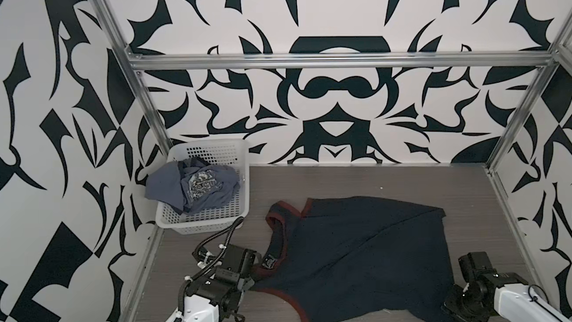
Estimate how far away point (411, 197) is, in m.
1.178
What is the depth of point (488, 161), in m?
1.272
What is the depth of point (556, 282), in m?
0.950
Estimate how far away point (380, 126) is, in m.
1.152
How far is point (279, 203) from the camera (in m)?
1.052
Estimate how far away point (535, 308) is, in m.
0.543
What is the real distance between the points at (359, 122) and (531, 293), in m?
0.745
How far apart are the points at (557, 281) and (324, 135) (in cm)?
83.9
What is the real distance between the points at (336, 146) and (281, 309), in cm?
61.0
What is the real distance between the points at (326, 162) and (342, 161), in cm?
6.1
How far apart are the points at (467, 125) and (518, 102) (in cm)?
16.1
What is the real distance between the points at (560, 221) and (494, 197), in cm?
25.3
